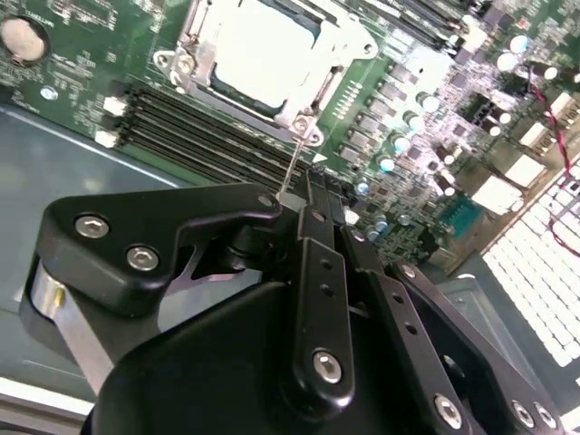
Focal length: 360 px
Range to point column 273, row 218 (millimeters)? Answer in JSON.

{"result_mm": 109}

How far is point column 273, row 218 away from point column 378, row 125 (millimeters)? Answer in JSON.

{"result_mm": 122}

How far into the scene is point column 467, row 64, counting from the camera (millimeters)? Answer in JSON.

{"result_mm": 191}

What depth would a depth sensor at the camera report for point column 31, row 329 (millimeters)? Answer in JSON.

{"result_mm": 80}

